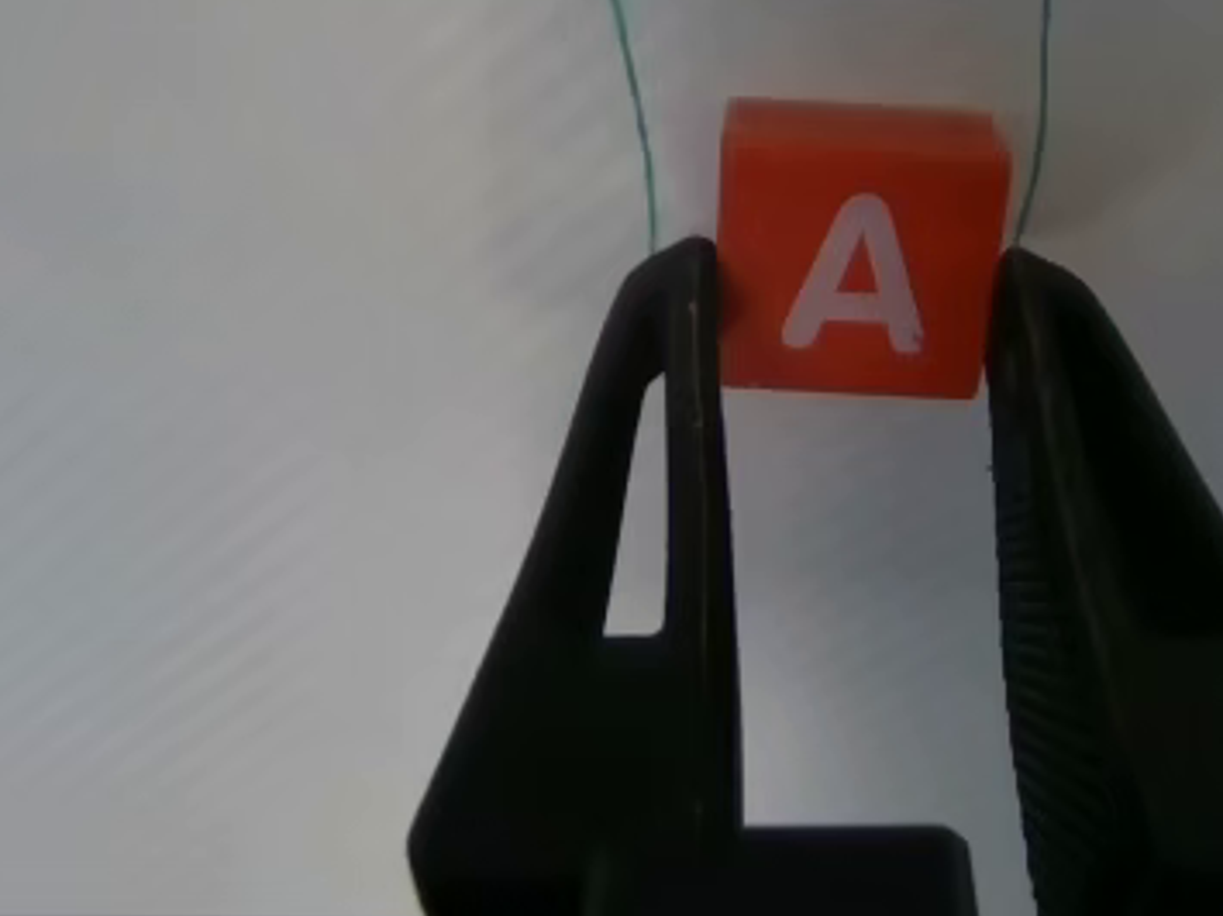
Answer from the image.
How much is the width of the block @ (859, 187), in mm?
28 mm
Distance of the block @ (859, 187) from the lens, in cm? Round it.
11 cm
